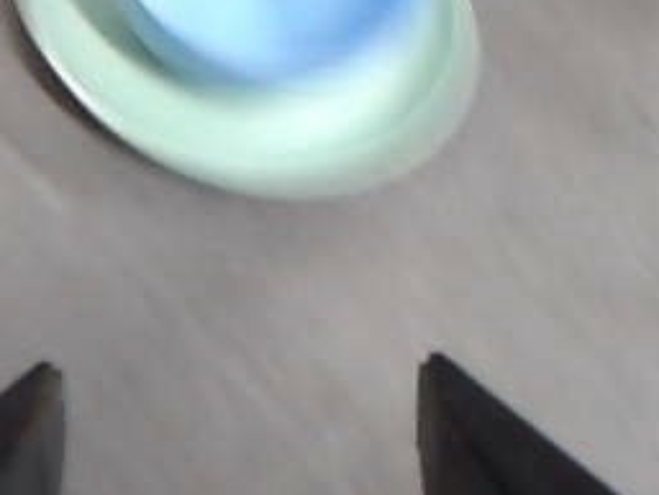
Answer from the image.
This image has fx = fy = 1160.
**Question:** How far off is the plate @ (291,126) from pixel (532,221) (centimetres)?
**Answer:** 11.3

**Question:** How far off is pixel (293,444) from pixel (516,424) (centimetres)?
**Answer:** 32.7

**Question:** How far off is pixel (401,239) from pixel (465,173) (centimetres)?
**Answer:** 5.0

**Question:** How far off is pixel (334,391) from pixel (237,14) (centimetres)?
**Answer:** 17.1

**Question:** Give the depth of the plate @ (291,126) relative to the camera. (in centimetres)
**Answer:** 48.7

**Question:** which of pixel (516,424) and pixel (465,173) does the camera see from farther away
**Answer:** pixel (465,173)

